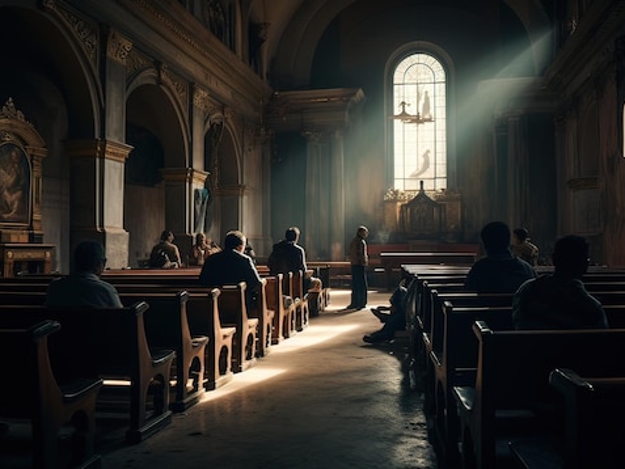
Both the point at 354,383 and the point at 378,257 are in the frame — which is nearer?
the point at 354,383

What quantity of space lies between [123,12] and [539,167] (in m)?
11.8

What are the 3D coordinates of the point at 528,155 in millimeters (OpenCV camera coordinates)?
(6185, -2267, 16742)

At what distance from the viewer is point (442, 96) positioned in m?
18.7

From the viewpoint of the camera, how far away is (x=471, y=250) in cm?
1705

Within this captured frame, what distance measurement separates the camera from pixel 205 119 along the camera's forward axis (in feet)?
46.2

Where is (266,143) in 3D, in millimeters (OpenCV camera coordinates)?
(-1426, -2838, 18386)

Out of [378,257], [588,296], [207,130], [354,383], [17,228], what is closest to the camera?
[588,296]

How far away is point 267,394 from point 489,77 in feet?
51.5

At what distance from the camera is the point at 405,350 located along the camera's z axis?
259 inches

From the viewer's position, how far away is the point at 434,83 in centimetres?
1880

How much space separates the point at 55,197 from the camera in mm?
12649

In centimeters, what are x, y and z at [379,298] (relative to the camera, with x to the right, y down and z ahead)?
(150, 142, 1316)

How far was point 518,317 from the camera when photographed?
2.73m

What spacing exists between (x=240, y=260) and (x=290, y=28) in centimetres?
1429

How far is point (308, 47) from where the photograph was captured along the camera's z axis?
18.9 meters

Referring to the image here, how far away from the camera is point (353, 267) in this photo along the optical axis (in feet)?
35.4

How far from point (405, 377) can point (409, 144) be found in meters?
14.6

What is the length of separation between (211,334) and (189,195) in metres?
8.70

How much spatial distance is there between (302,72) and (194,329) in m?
15.3

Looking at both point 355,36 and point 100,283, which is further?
point 355,36

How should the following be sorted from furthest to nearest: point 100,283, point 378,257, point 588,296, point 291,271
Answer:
point 378,257 → point 291,271 → point 100,283 → point 588,296
